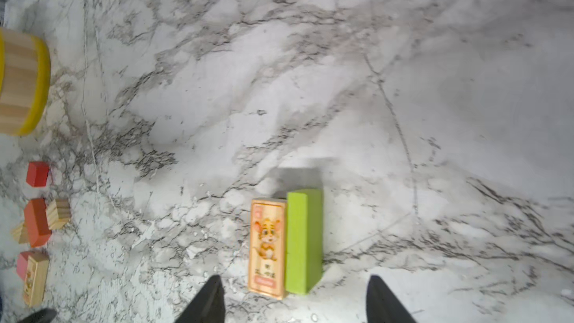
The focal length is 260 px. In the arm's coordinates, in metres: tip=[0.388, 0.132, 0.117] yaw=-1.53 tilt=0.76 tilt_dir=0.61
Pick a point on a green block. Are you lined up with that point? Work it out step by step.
Green block: pixel (304, 269)
Going straight down, the gripper lands at: (360, 239)
Gap right in the image ≈ -0.030 m
Gap up in the image ≈ -0.015 m
Image right, in the arm's axes = (cos(yaw), sin(yaw)) = (cos(-1.53), sin(-1.53)) = (0.041, -0.999)
Image up, in the arm's axes = (-sin(yaw), cos(yaw)) = (0.999, 0.041)
Move = gap right × image right + gap up × image up = -0.030 × (0.041, -0.999) + (-0.015) × (0.999, 0.041) = (-0.016, 0.029) m
New position = tip + move = (0.388, 0.132) + (-0.016, 0.029) = (0.372, 0.161) m
Distance to move = √((-0.016)² + 0.029²) = 0.033 m
Lined up (within 0.02 m)? 0.033 ≥ 0.02, so no
